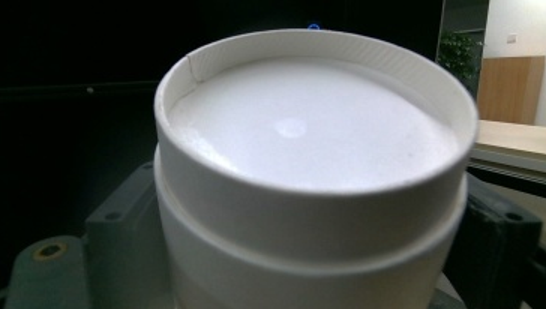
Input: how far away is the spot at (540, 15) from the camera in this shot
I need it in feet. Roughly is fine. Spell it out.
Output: Twelve feet.
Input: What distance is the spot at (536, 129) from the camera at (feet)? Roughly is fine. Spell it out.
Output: Five feet.
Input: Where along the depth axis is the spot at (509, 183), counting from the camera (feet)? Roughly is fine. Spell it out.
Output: Three feet.
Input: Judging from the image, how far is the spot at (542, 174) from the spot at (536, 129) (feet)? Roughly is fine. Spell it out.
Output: Two feet.
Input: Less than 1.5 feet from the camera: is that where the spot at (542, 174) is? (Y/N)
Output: N.
